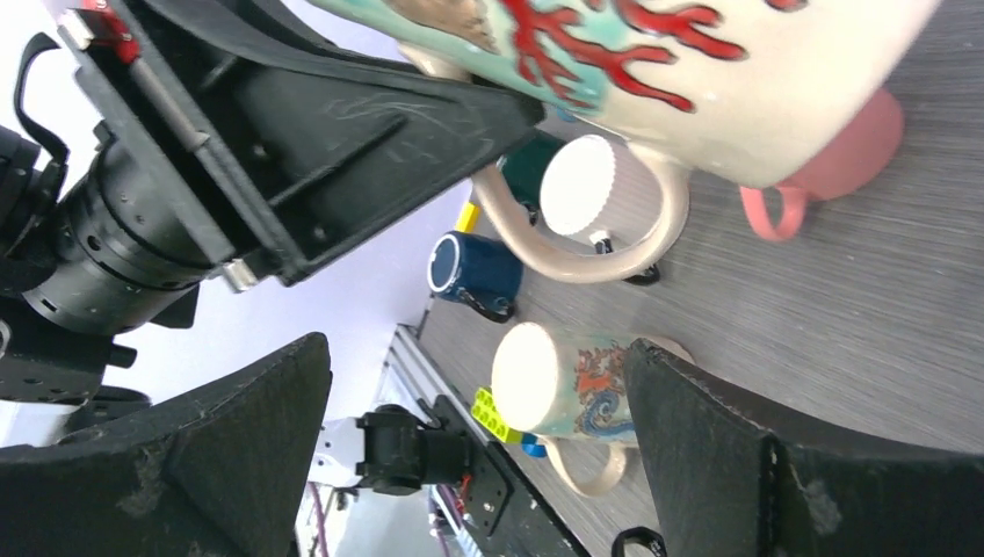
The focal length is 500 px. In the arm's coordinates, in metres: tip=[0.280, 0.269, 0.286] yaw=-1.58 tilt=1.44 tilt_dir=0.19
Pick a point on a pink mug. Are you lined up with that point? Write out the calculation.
Pink mug: pixel (855, 156)
Going straight down, the gripper lands at: (868, 432)
Error right in the picture ≈ 0.053 m, ignoring height (the point only appears left of the landing spot because of the viewpoint)
Error up in the picture ≈ 0.150 m
Picture right, in the arm's axes = (cos(yaw), sin(yaw)) = (cos(-1.58), sin(-1.58)) = (-0.009, -1.000)
Picture up, in the arm's axes = (-sin(yaw), cos(yaw)) = (1.000, -0.009)
Move = error right × picture right + error up × picture up = 0.053 × (-0.009, -1.000) + 0.150 × (1.000, -0.009) = (0.150, -0.054) m
Goal = tip + move = (0.280, 0.269) + (0.150, -0.054) = (0.430, 0.215) m
Length of the move = √(0.150² + (-0.054)²) = 0.159 m
Lined up (within 0.02 m)? 0.159 ≥ 0.02, so no
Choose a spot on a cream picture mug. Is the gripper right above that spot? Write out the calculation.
Cream picture mug: pixel (729, 81)
Going straight down, the gripper lands at: (868, 432)
Error right in the picture ≈ 0.089 m, ignoring height (the point only appears left of the landing spot because of the viewpoint)
Error up in the picture ≈ 0.029 m
Picture right, in the arm's axes = (cos(yaw), sin(yaw)) = (cos(-1.58), sin(-1.58)) = (-0.009, -1.000)
Picture up, in the arm's axes = (-sin(yaw), cos(yaw)) = (1.000, -0.009)
Move = error right × picture right + error up × picture up = 0.089 × (-0.009, -1.000) + 0.029 × (1.000, -0.009) = (0.028, -0.089) m
Goal = tip + move = (0.280, 0.269) + (0.028, -0.089) = (0.308, 0.180) m
Length of the move = √(0.028² + (-0.089)²) = 0.093 m
Lined up (within 0.02 m)? 0.093 ≥ 0.02, so no
